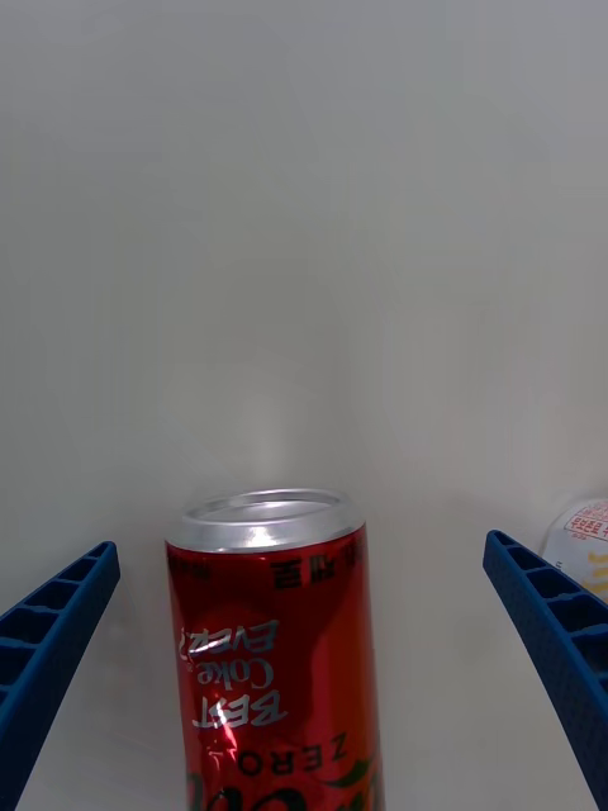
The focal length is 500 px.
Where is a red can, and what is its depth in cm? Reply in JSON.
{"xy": [279, 658], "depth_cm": 10.7}
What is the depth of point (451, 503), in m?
0.179
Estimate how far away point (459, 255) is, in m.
0.182
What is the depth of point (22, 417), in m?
0.143
